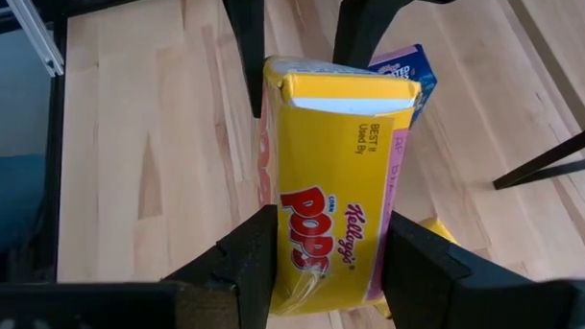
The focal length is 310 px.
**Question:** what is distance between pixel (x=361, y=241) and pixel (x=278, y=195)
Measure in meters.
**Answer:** ~0.026 meters.

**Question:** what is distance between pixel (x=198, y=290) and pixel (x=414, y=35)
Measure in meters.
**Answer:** ~0.461 meters.

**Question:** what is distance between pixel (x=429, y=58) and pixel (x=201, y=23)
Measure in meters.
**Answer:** ~0.332 meters.

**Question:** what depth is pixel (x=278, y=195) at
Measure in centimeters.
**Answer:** ~8.3 centimeters.

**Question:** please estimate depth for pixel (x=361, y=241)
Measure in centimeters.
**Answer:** ~8.4 centimeters.

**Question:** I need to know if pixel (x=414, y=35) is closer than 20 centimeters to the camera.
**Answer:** No.

